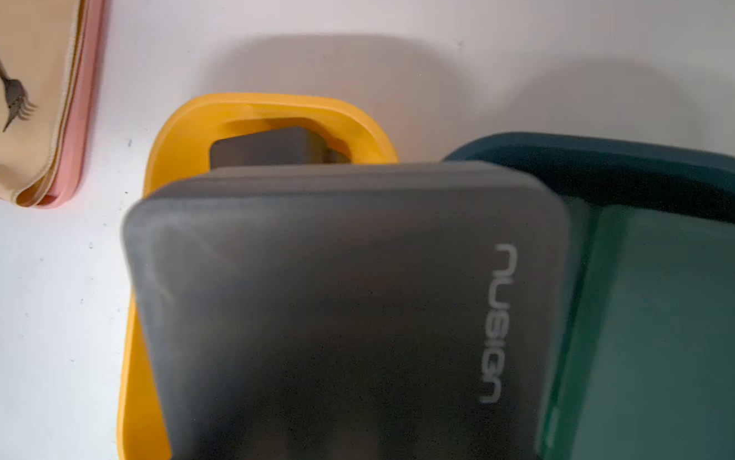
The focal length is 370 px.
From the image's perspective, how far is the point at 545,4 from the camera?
231 millimetres

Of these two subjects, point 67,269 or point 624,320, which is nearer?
point 624,320

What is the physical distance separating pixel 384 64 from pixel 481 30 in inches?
2.50

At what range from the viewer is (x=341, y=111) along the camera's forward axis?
0.619 ft

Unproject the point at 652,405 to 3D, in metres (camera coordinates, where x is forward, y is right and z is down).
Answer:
(0.154, 0.114, 0.066)

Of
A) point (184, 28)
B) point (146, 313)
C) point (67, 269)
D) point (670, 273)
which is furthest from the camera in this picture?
point (67, 269)

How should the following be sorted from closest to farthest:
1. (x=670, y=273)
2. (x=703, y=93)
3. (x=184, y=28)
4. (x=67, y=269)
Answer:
(x=670, y=273), (x=703, y=93), (x=184, y=28), (x=67, y=269)

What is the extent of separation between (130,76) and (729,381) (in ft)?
1.368

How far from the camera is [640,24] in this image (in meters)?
0.218

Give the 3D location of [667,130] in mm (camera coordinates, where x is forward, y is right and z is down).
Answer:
(214, 164, -51)

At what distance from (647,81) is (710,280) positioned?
12.0 centimetres

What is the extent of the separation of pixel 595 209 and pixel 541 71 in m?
0.100

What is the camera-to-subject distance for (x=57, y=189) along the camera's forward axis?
311 millimetres

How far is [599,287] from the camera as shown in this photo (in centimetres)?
16.8

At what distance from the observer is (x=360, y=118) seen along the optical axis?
0.612 feet

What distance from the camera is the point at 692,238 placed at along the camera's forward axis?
0.495 ft

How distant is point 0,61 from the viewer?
13.56 inches

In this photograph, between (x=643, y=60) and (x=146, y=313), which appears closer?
(x=146, y=313)

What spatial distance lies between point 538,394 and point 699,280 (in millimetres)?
131

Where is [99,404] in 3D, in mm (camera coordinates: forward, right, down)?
(312, -234, 141)

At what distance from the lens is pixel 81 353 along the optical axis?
318 mm

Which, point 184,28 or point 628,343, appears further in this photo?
point 184,28
